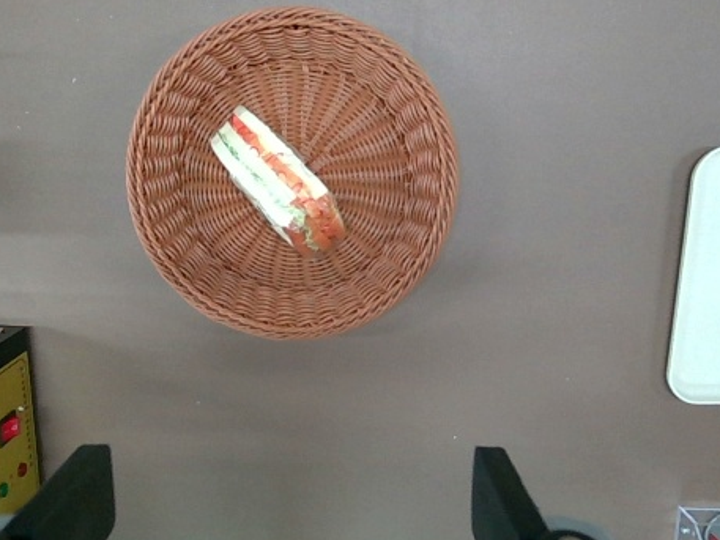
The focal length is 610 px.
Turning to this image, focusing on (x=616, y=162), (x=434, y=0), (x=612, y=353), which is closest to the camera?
(x=434, y=0)

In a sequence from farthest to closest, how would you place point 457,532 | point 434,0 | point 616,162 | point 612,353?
point 457,532
point 612,353
point 616,162
point 434,0

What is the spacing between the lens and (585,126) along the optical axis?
1.920 ft

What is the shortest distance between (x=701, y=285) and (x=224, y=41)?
516 mm

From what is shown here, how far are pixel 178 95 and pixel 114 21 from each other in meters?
0.105

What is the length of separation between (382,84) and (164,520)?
20.52 inches

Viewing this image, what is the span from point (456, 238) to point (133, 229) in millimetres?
321

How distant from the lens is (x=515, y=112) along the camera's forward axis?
1.906 feet

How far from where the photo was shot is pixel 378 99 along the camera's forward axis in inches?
22.13

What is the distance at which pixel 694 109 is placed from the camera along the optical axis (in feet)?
1.913

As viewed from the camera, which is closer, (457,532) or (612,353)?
(612,353)

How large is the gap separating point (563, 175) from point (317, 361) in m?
0.307

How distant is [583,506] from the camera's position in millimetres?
679

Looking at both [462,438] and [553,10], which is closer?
[553,10]

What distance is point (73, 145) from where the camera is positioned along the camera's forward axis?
1.906 feet

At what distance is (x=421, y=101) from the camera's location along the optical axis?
0.529 m

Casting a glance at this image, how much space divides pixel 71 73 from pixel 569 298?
534mm

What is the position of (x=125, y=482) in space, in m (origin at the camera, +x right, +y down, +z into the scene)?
(-0.258, 0.233, 0.664)

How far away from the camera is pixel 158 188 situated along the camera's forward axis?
0.555 m

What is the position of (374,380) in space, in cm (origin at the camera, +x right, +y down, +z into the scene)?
(1.4, 11.5, 64.1)

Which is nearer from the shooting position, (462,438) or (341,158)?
(341,158)

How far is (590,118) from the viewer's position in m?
0.584

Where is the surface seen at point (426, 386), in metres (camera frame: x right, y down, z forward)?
(0.069, 0.122, 0.644)
